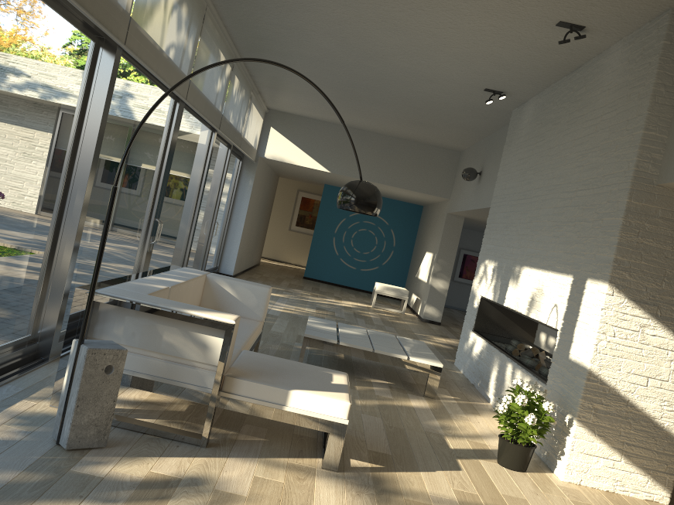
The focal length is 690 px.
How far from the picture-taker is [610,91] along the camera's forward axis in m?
5.04

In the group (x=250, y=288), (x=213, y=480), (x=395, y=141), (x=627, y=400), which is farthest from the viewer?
(x=395, y=141)

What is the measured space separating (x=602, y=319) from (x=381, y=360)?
2.09m

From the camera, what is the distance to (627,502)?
4.27m

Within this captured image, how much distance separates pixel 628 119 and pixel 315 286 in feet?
33.0

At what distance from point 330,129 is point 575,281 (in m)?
7.68

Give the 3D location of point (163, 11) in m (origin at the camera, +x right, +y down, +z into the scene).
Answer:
(-1.28, -1.78, 5.00)

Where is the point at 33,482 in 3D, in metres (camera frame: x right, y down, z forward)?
(-1.20, 0.91, 2.70)

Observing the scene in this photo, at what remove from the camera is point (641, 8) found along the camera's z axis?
174 inches

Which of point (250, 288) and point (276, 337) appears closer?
point (250, 288)

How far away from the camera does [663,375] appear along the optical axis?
4.38 m

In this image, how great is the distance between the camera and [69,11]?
3.80 m

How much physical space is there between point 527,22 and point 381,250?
415 inches

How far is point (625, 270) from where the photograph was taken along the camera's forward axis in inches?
171

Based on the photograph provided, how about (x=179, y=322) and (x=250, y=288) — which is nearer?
(x=179, y=322)

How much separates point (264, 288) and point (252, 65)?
4133 mm

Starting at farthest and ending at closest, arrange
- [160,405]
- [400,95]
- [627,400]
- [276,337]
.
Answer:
1. [400,95]
2. [276,337]
3. [627,400]
4. [160,405]

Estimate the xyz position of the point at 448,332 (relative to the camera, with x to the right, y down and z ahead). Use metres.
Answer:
(1.83, 1.31, 11.39)

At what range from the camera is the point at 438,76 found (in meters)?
7.24

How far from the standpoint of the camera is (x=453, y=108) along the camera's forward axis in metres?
8.63

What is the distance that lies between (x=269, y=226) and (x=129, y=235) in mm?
13612

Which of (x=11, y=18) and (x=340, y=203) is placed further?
(x=340, y=203)

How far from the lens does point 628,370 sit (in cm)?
438
